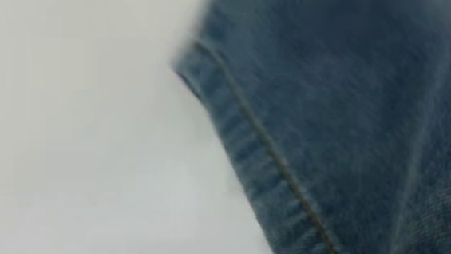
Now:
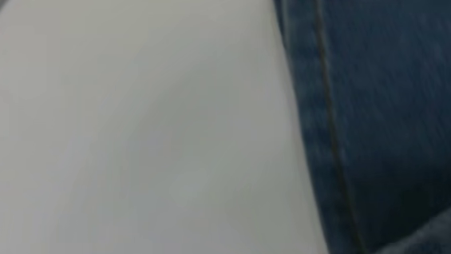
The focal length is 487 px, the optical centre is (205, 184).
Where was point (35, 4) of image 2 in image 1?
out of view
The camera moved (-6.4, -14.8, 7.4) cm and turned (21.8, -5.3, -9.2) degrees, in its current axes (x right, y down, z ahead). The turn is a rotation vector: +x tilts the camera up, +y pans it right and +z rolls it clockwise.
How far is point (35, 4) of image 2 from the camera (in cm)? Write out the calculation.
Same point in image 1: out of view, so can't triangulate
Depth by eye ≈ 31.3 cm
